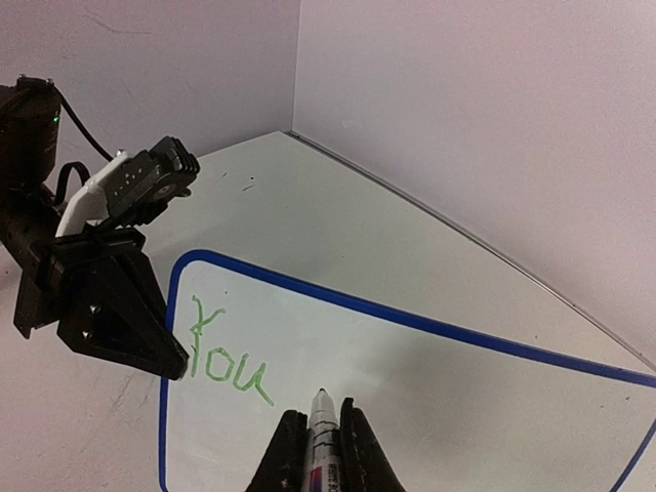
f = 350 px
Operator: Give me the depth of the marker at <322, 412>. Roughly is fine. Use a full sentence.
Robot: The distance from the camera to the marker at <322, 412> comes out to 4 in.
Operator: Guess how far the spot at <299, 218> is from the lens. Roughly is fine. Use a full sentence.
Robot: The estimated depth of the spot at <299, 218> from the camera is 21 in.
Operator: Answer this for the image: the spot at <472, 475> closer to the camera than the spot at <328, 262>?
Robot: yes
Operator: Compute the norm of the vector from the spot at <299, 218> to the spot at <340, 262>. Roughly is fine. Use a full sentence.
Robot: The segment joining the spot at <299, 218> and the spot at <340, 262> has a length of 4 in.
